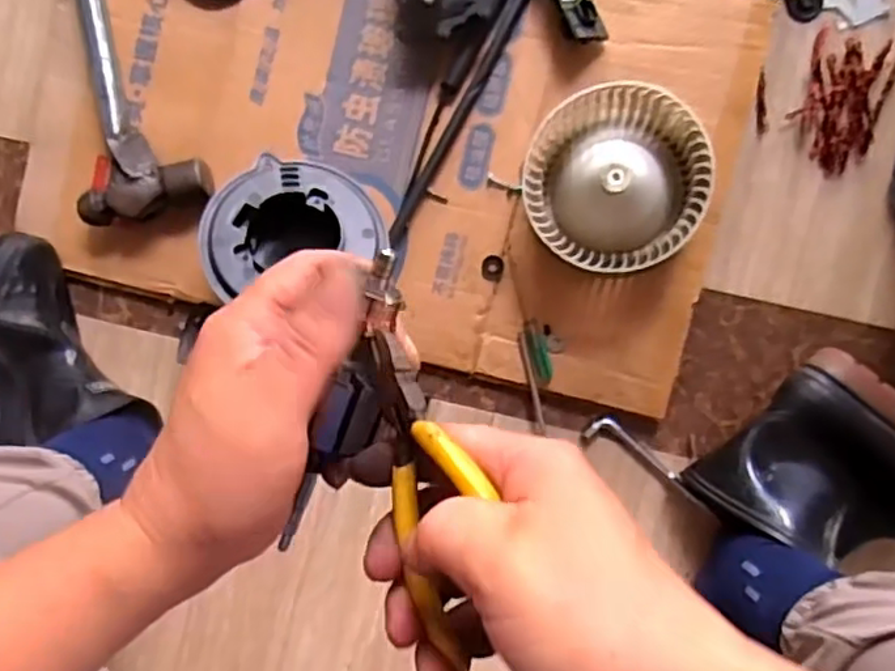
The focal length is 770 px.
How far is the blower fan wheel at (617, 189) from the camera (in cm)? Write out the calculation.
Endpoints: (520, 178), (715, 178)
Physical size: about 16.0 cm
Size in the image = 715 - 520 = 195 px
Depth = focal length * physical size / size in the image = 770 * 16.0 / 195 = 63.2 cm
